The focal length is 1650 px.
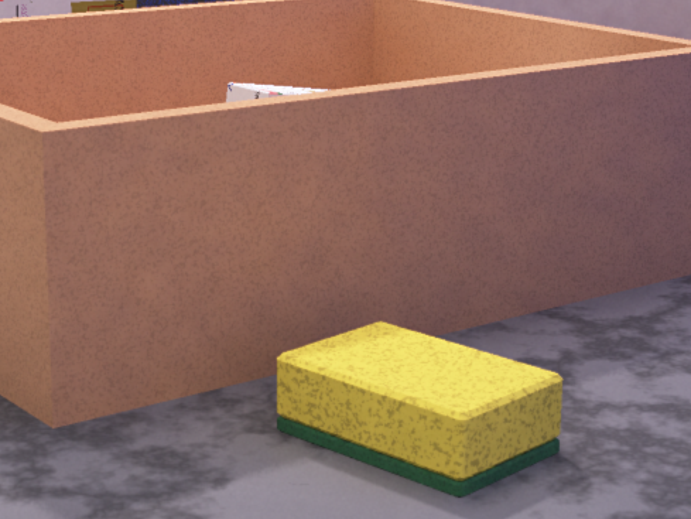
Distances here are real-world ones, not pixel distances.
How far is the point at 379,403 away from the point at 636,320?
0.23 metres

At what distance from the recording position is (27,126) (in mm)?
636

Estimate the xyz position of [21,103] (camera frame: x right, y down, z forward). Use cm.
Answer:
(-18.3, -8.8, 93.7)

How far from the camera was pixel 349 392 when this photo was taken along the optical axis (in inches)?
24.63

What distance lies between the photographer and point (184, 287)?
0.68m

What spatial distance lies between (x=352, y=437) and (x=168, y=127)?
0.14m

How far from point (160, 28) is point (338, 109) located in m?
0.30

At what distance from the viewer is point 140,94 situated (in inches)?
38.70

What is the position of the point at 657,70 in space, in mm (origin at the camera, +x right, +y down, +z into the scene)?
(157, -95, 829)

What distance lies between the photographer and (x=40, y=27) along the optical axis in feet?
3.06

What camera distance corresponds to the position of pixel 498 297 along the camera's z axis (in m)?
0.80

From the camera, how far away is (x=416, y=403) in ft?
1.98

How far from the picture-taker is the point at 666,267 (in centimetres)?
86.8

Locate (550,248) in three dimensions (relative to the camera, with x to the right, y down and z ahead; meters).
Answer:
(0.101, -0.006, 0.811)

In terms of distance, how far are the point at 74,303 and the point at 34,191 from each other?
0.05 meters

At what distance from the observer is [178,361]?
689mm
